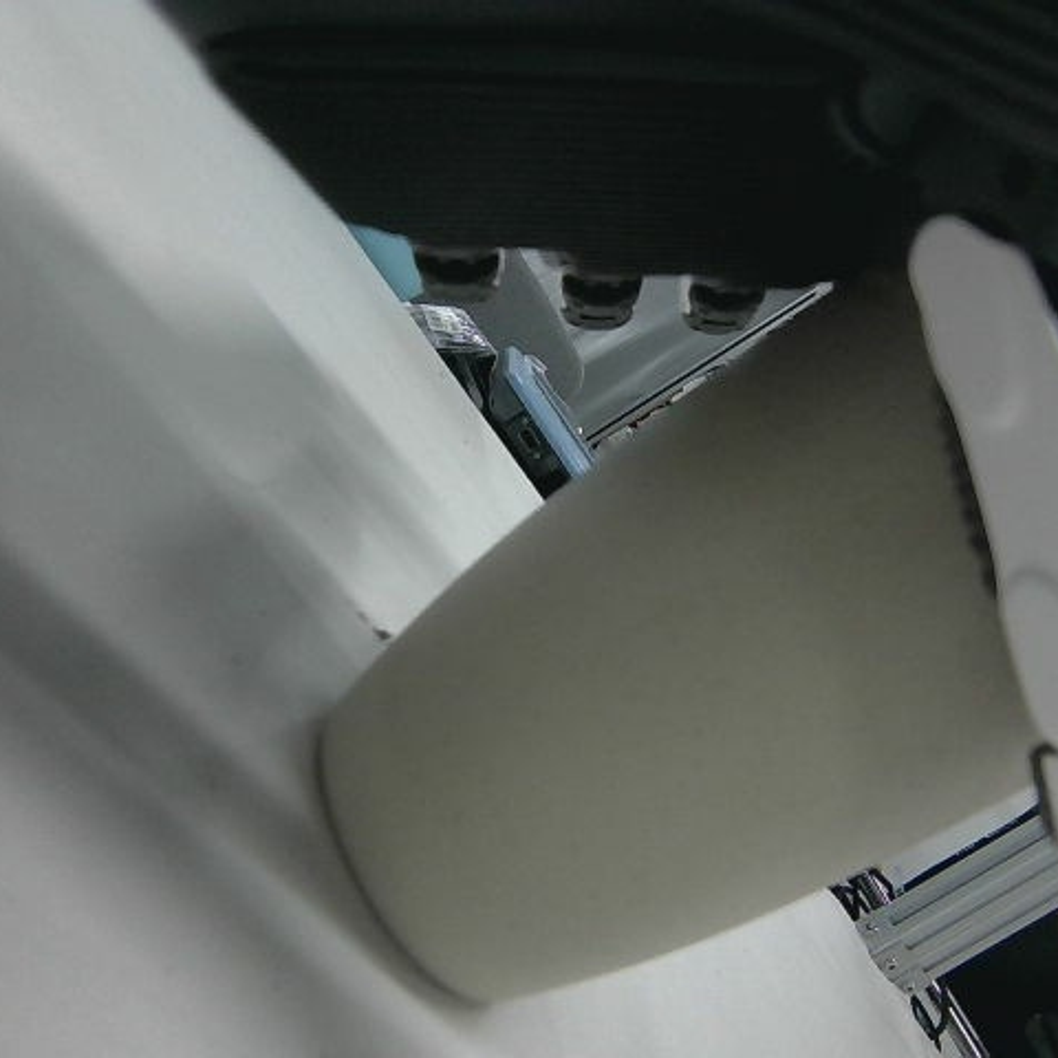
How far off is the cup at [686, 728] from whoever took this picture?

About 11.4 centimetres.

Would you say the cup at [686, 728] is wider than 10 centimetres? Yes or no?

No

